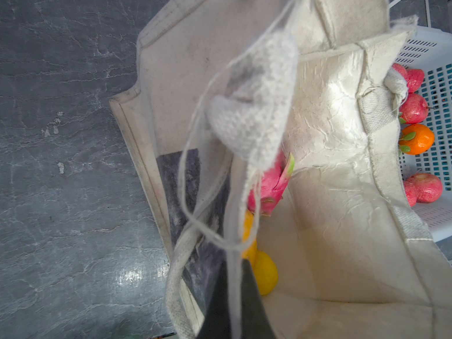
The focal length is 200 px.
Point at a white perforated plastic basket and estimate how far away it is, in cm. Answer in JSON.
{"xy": [433, 52], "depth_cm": 41.1}
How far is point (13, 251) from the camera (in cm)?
24.2
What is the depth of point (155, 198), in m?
0.296
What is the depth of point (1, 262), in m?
0.238
